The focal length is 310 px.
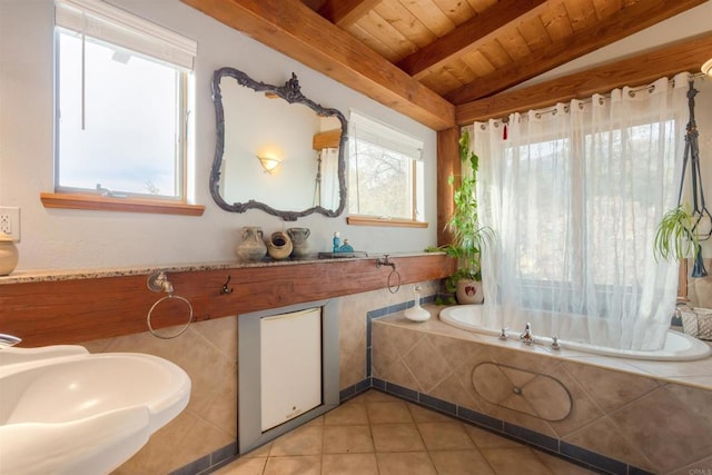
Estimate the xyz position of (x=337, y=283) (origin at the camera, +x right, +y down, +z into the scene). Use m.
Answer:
(-0.11, 0.28, 1.93)

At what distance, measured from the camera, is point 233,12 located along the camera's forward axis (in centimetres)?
151

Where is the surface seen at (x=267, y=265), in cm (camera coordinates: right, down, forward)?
(-44, 14, 156)

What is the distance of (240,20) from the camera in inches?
61.7

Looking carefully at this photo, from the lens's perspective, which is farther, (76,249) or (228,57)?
(228,57)

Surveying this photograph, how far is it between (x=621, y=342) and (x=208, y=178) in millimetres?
2876

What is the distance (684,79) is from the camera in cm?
205

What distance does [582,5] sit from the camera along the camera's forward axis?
2.22m

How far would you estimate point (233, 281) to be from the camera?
1.45 metres

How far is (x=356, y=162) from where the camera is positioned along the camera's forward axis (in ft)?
7.88

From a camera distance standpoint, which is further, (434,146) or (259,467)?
(434,146)

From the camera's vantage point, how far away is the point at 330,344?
208 centimetres

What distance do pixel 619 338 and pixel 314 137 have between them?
8.39 ft

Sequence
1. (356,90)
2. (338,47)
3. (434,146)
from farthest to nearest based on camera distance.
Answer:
(434,146), (356,90), (338,47)

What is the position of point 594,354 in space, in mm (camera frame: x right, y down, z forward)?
(1295, 634, 1703)

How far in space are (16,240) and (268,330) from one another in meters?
1.10

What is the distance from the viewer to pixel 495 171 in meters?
2.80

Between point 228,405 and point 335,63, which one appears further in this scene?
point 335,63

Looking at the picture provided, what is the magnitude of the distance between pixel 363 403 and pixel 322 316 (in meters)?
0.70

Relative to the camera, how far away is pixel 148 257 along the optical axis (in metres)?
1.35

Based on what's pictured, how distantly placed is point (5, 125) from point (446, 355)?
232 centimetres

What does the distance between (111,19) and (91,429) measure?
4.94ft

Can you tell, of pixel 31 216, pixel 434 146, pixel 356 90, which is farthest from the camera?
pixel 434 146
